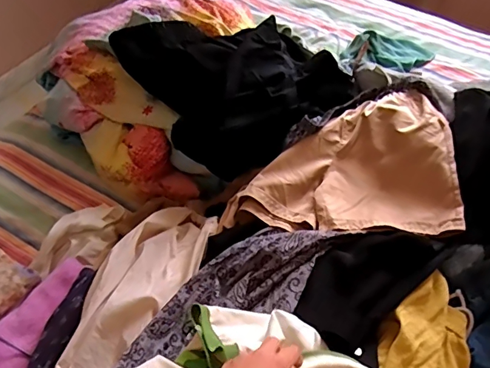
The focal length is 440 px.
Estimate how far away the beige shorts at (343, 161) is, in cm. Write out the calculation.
Edge pixels: (219, 221), (464, 227)
Real span ≈ 45.9 cm
Span in the image = sqrt((464 - 219)^2 + (227 - 221)^2) = 245 px
Distance = focal length * real span / span in the image = 440 * 45.9 / 245 = 82.4 cm
